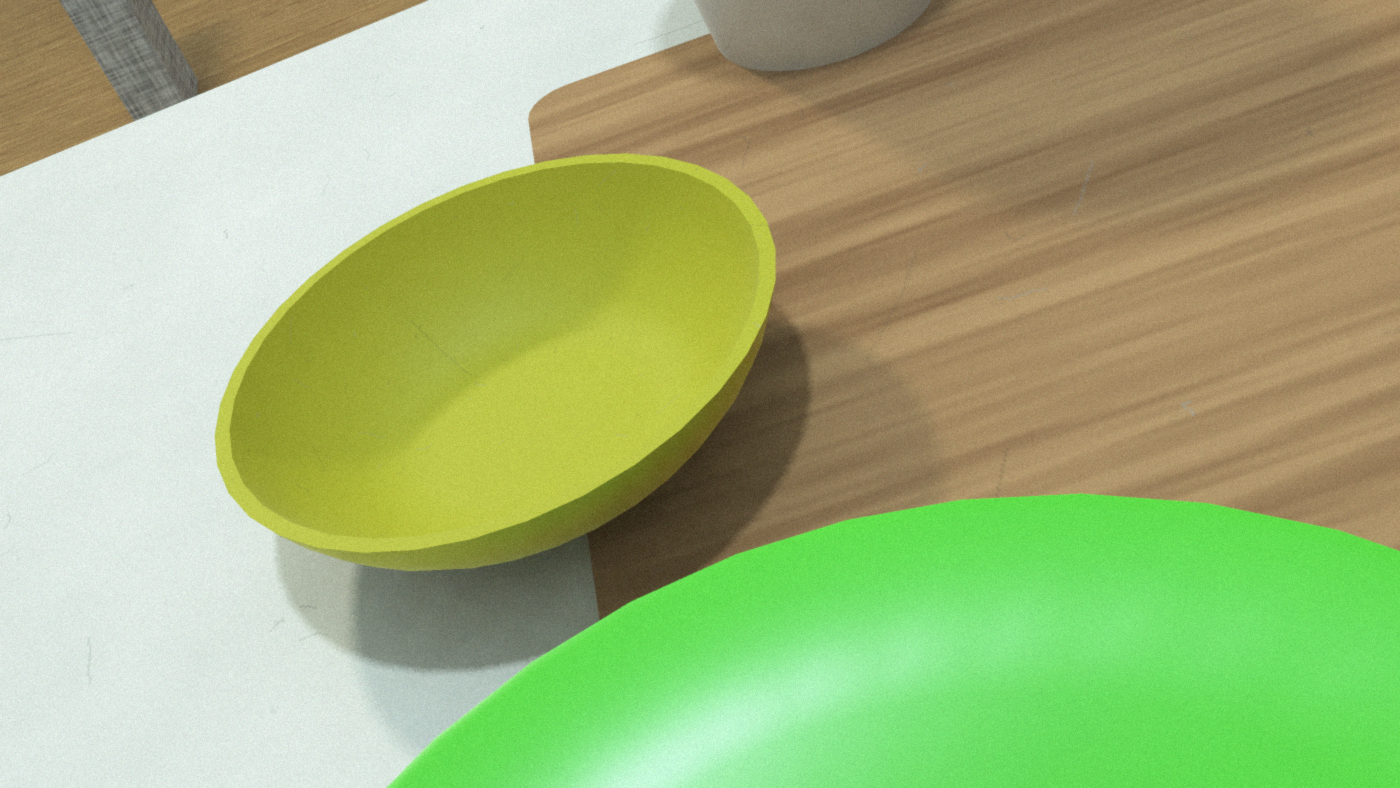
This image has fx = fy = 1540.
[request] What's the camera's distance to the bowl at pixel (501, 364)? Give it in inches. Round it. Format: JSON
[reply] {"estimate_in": 13}
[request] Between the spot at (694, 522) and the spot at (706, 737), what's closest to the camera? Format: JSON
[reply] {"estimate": "spot at (706, 737)"}
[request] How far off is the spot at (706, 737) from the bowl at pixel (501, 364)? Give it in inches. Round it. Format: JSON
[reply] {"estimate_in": 5}
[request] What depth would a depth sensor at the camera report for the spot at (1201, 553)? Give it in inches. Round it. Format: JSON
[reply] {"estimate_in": 8}
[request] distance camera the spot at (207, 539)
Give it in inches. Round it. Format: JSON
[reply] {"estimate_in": 12}
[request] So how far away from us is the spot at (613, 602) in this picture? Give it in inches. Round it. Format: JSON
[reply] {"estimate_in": 10}
